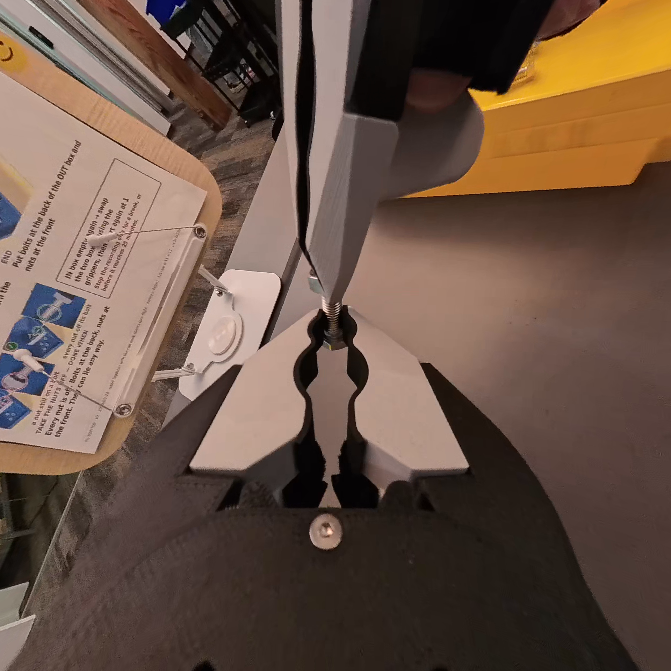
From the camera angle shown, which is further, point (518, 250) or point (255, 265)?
point (255, 265)

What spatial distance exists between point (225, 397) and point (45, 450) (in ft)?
0.99

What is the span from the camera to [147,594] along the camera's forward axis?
0.04m

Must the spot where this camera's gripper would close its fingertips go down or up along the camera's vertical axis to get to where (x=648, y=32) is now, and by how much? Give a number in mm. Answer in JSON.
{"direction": "up", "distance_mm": 245}

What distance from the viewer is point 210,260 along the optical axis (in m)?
2.02

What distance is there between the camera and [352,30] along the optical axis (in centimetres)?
5.7

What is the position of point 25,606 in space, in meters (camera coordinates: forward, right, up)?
(2.155, -2.374, -2.072)

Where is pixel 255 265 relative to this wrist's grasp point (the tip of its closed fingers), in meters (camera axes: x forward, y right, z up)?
(0.311, -0.131, 0.101)

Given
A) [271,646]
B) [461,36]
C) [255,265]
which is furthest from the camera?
[255,265]

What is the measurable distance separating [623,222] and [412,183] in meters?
0.23

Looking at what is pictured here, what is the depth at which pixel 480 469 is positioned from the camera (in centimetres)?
6.4

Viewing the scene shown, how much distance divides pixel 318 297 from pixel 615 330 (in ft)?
0.92

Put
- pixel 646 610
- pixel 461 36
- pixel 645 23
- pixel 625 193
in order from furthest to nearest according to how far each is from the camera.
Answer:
pixel 645 23, pixel 625 193, pixel 646 610, pixel 461 36

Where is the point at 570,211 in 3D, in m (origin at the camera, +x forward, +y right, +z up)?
(0.238, 0.199, 0.104)

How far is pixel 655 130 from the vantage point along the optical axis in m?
0.17

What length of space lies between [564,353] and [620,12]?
0.32 m

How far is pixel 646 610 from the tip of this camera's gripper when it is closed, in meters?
0.25

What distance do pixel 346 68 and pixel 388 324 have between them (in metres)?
0.25

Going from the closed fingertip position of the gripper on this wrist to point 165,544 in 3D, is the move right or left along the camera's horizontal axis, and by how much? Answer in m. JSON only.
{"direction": "left", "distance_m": 0.029}

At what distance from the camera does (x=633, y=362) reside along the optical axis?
0.630ft

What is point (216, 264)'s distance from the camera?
196.1 centimetres

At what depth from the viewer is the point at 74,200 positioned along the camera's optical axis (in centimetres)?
25.0

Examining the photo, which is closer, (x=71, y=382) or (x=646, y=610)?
(x=646, y=610)

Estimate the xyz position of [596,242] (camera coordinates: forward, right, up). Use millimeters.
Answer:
(222, 206, 73)

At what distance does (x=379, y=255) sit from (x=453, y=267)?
89mm

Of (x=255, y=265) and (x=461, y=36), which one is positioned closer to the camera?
(x=461, y=36)

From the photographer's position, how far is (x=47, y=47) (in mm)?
2478
